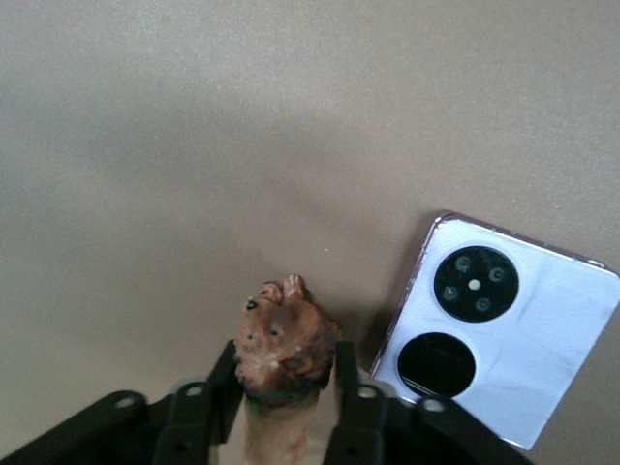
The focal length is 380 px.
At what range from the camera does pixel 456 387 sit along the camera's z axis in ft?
0.511

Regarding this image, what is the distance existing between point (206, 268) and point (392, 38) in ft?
0.438

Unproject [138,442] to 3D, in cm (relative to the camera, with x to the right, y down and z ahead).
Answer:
(-4.9, 5.8, 10.5)

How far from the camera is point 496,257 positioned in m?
0.143

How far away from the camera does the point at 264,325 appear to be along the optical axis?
0.387 feet

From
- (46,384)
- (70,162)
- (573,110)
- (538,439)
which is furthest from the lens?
(46,384)

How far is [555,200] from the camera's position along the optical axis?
14.9cm

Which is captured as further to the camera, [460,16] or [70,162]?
[70,162]

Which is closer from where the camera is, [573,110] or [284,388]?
[284,388]

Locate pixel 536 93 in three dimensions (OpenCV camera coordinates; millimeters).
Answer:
(85, -55, 142)

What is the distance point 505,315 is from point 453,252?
0.106 feet

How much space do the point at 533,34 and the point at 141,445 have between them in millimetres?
190

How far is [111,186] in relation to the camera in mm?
190

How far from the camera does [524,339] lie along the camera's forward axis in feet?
0.482

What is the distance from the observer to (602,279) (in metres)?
0.139

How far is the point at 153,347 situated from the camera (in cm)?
20.4

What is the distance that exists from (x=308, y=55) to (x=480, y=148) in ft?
0.264

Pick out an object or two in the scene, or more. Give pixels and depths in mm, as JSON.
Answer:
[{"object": "lion statue", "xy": [281, 343], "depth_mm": 117}, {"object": "pale lavender phone", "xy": [504, 335], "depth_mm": 148}]
